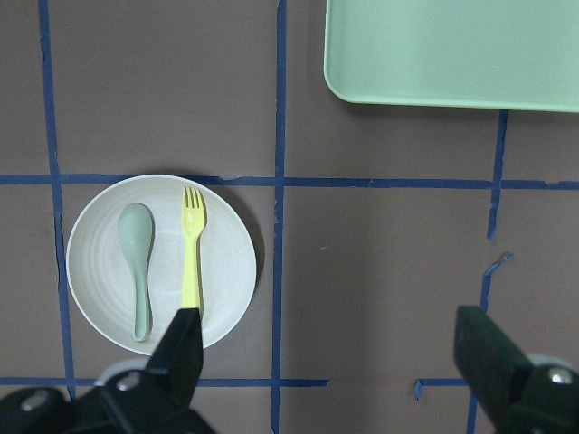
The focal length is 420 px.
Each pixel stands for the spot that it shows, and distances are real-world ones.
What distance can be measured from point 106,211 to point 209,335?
0.578 feet

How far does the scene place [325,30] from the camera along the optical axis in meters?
0.436

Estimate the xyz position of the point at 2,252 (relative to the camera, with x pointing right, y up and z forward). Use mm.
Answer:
(-327, -41, 469)

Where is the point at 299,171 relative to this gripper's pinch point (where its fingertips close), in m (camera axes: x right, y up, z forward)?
(-0.008, 0.087, 0.302)

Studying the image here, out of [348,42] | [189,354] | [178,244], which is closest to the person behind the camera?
[189,354]

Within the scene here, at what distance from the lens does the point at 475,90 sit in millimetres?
449

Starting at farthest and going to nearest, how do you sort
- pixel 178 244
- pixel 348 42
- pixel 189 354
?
pixel 178 244 → pixel 348 42 → pixel 189 354

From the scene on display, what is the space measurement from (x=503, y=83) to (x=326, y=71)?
190 mm

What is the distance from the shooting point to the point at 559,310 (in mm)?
496

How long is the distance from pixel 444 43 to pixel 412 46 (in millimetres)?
33

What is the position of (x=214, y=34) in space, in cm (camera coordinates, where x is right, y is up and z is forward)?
(-8.4, 18.6, 43.4)

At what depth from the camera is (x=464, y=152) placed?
462 mm

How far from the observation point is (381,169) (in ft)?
1.517

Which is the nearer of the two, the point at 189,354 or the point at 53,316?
the point at 189,354

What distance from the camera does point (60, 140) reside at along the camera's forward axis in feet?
1.473

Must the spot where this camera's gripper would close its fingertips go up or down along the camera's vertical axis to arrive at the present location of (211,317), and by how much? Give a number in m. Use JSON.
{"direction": "down", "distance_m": 0.078}

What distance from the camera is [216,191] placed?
0.464m

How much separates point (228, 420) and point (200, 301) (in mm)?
157

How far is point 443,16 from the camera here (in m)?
0.436

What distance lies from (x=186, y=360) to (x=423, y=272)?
40.0cm

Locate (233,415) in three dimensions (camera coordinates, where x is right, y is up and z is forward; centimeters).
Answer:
(-7.5, -24.0, 50.7)

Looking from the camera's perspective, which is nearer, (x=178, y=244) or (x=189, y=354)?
(x=189, y=354)

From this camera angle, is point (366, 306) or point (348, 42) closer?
point (348, 42)

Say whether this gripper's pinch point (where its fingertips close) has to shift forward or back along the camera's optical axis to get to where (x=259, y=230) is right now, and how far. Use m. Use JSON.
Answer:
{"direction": "forward", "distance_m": 0.312}

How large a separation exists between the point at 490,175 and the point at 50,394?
0.467 m

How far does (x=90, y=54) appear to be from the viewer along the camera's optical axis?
1.425ft

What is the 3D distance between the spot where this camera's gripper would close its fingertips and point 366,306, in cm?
34.3
